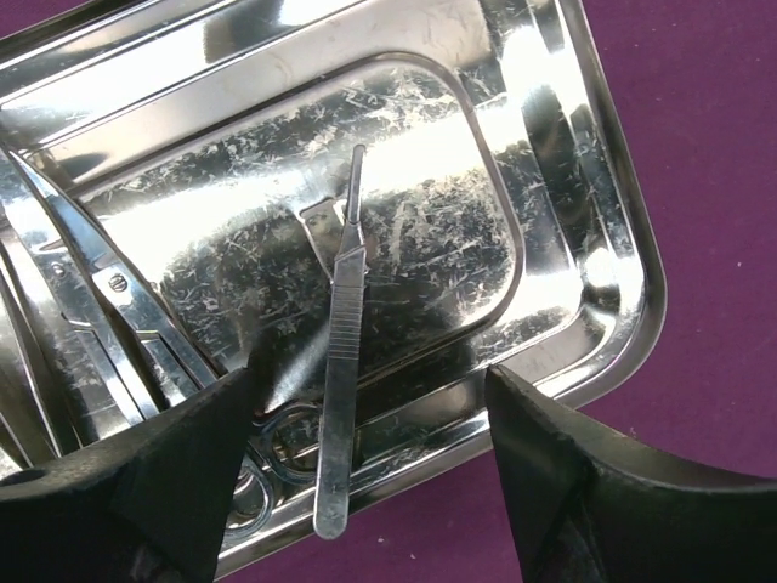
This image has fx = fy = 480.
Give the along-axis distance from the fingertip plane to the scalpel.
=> ~0.7 cm
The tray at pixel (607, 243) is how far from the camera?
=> ~15.5 cm
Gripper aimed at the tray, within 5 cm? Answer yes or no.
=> No
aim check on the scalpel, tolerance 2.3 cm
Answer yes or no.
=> Yes
